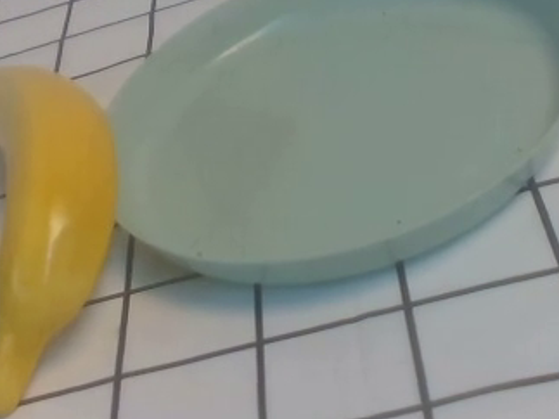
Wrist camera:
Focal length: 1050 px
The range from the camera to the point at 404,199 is 15 inches.
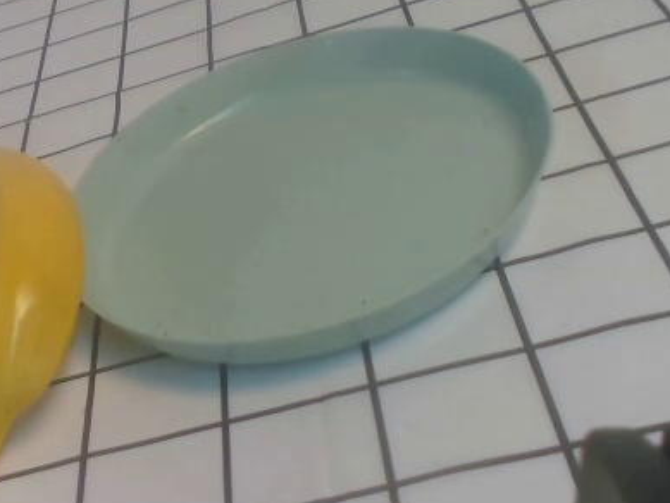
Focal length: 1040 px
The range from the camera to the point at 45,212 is 15 inches.
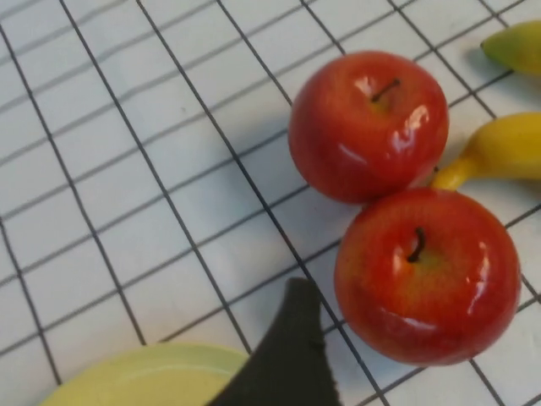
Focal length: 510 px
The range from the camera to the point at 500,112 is 12 inches.
